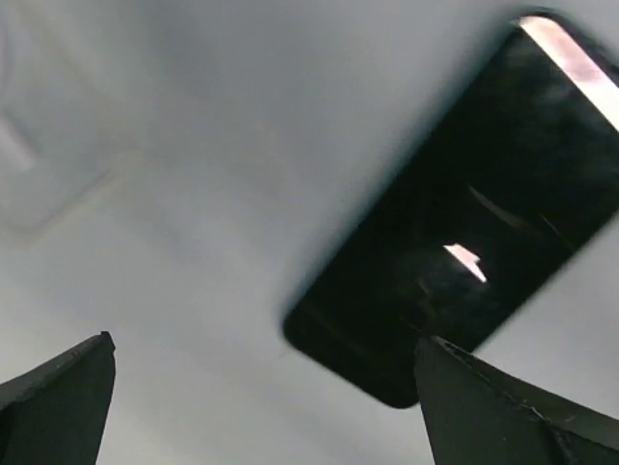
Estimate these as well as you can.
What's the horizontal offset of the phone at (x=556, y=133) from the tool tip in this view?
Right: 92 millimeters
How far is the phone beyond where the jaws currently end, along the gripper axis?
58 millimeters
